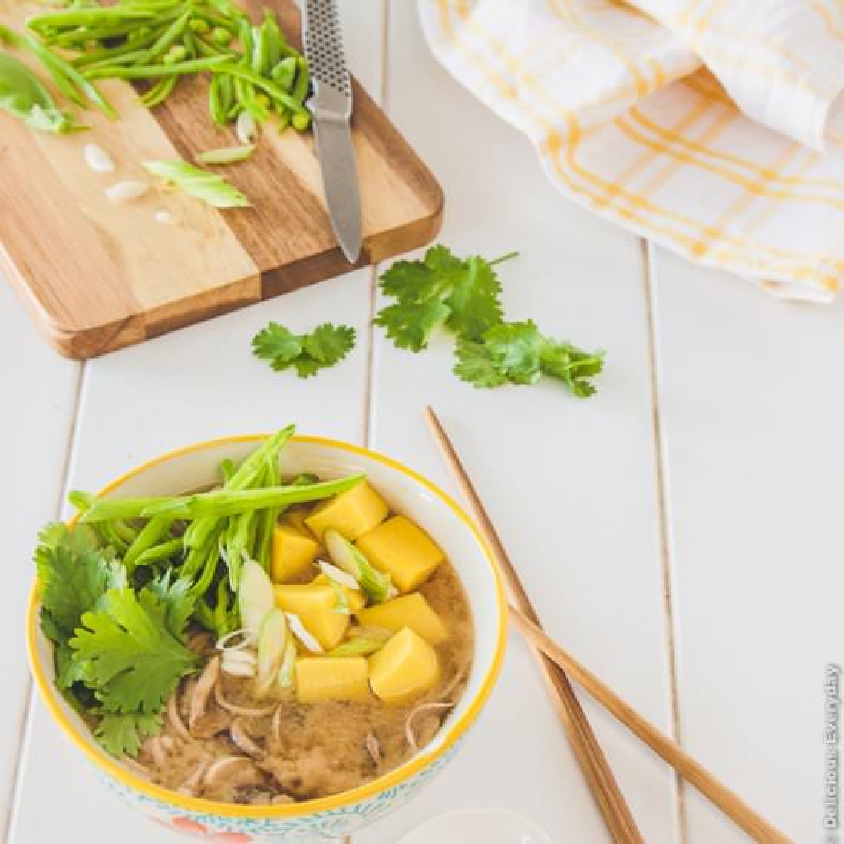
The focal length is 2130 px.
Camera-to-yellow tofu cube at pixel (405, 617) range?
It's roughly 682 millimetres from the lens.

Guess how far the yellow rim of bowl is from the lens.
It's roughly 626 millimetres from the lens.

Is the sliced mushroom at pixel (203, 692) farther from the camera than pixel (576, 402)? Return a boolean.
False

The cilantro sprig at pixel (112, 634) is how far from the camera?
646 millimetres from the camera.

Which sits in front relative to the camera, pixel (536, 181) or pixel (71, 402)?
Pixel (71, 402).

